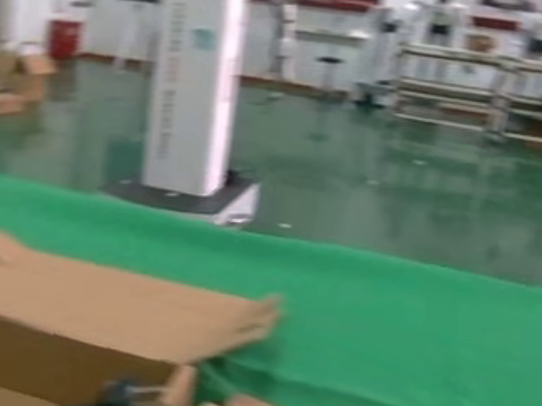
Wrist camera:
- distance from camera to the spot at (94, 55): 271.9 in
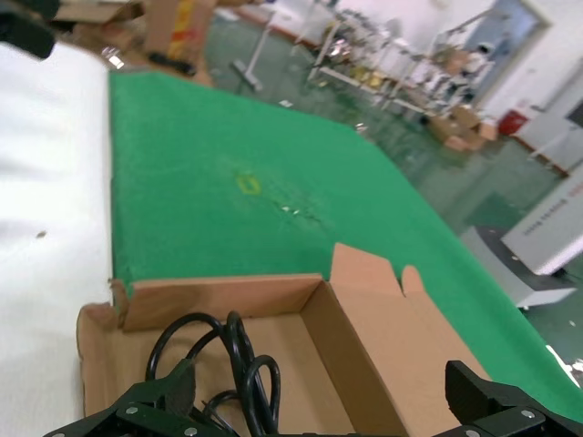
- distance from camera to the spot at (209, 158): 20.0 in
